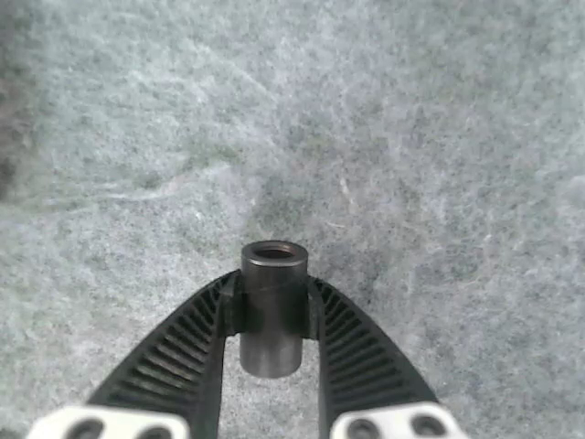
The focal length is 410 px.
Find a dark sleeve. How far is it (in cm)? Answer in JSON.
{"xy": [272, 270], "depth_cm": 10.8}
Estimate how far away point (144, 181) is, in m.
0.129
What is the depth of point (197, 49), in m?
0.122
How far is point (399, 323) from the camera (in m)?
0.133
